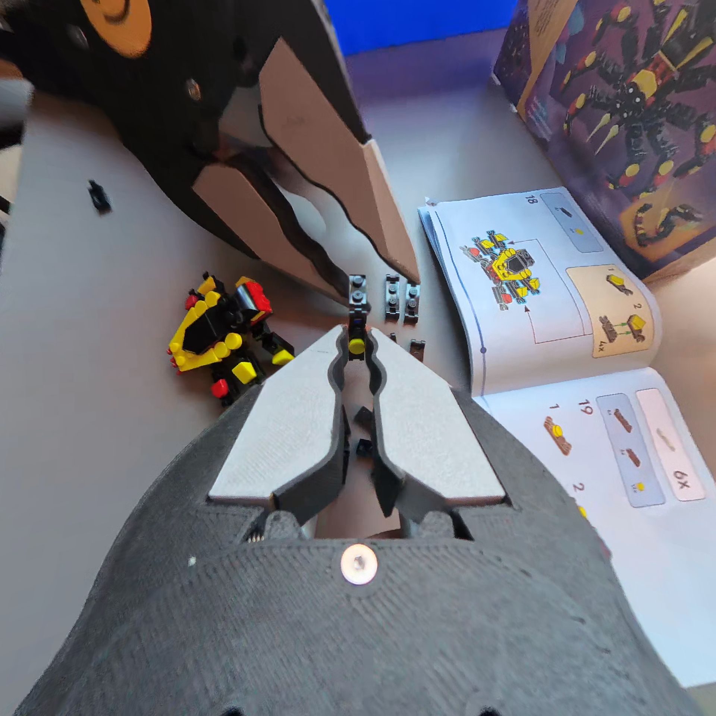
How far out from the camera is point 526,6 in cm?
19.5

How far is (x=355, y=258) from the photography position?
19.0 cm

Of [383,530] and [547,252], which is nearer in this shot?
[383,530]

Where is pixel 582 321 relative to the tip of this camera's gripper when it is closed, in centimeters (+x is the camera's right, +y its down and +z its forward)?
(11.7, -0.5, 0.3)

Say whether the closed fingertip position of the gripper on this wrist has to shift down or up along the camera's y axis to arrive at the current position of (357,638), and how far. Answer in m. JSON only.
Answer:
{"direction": "down", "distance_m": 0.053}

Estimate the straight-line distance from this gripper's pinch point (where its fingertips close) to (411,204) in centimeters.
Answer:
10.8

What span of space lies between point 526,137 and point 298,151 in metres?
0.19

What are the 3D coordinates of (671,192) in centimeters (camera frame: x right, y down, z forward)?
(15.7, -8.3, 15.0)

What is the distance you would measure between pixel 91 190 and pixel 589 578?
0.30 meters

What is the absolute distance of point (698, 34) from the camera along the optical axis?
12.5 cm

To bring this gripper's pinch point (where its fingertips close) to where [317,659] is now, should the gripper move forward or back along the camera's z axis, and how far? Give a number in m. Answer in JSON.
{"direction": "back", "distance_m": 0.113}

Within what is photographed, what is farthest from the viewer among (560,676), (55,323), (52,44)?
(52,44)

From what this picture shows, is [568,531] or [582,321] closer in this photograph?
[568,531]

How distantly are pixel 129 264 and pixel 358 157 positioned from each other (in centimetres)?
16.2

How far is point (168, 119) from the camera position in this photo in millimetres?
117

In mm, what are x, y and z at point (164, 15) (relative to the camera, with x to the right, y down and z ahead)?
(-63, -112, 98)

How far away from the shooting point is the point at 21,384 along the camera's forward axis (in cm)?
16.7

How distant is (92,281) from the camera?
185 millimetres

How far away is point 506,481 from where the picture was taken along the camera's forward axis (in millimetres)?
68

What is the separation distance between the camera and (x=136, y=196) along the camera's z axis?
0.20m

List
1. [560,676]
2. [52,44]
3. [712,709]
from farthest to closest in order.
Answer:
[52,44], [712,709], [560,676]

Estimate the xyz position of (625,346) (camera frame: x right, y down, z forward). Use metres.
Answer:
(0.141, -0.006, 0.158)

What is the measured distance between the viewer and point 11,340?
17.4 cm

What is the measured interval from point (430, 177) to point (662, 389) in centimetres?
18.7

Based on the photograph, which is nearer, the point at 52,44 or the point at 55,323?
the point at 55,323

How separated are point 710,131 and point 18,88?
1.831ft

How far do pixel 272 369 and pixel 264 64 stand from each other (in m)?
0.13
